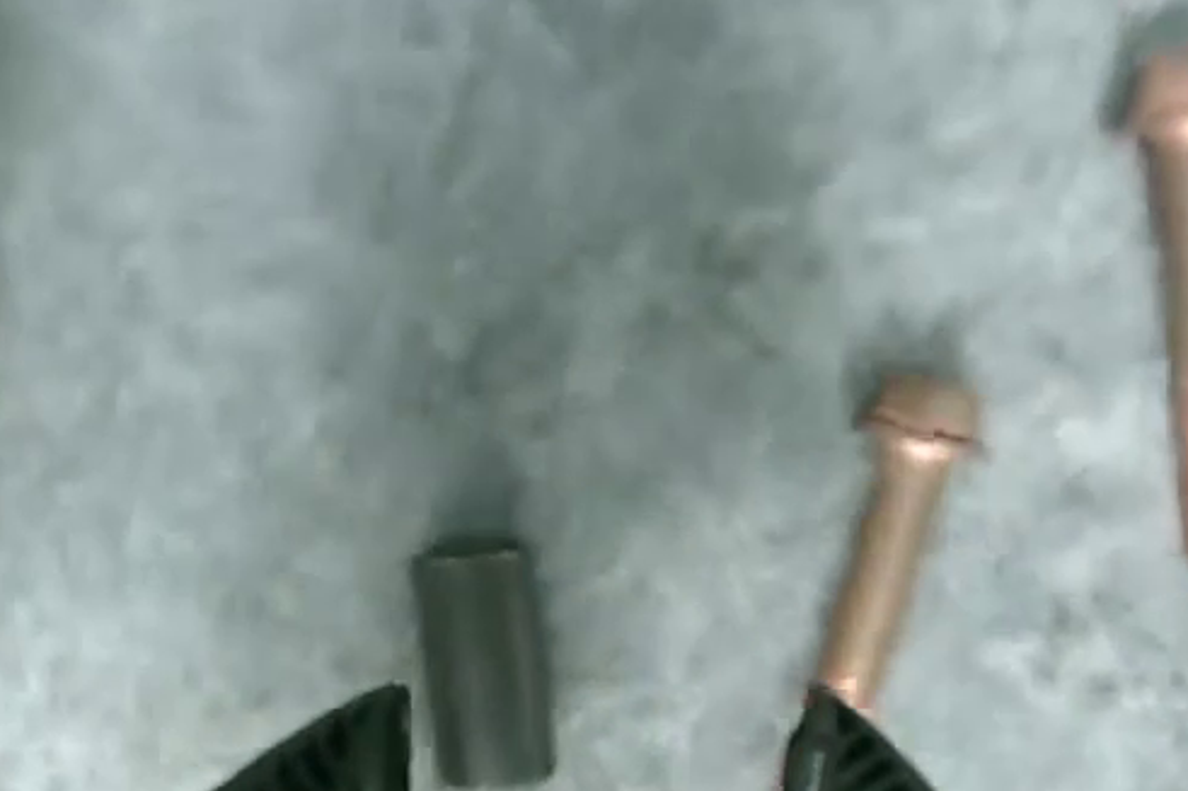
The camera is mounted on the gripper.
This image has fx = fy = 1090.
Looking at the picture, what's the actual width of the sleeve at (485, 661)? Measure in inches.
0.7
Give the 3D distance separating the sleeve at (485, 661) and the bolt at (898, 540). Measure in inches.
2.4
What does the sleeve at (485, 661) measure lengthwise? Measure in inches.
1.4
